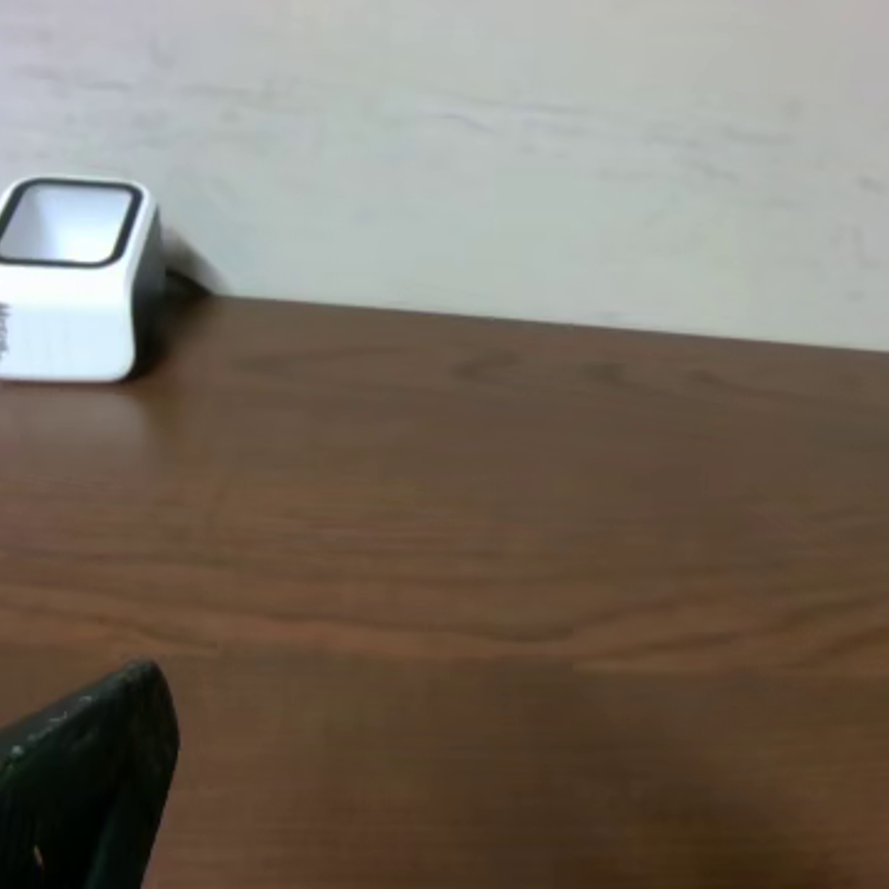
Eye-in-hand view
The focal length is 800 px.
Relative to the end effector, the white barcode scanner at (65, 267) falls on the left.
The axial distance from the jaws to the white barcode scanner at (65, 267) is 35.1 cm.
